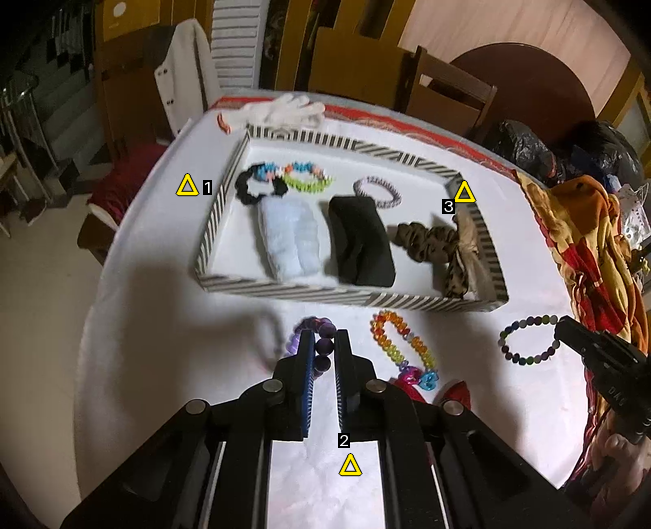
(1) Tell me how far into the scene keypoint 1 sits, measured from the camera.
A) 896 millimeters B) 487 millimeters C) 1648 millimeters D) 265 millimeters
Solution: D
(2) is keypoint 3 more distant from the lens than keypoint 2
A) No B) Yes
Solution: B
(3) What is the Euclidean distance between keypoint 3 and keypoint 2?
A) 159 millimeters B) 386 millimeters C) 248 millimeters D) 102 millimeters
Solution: B
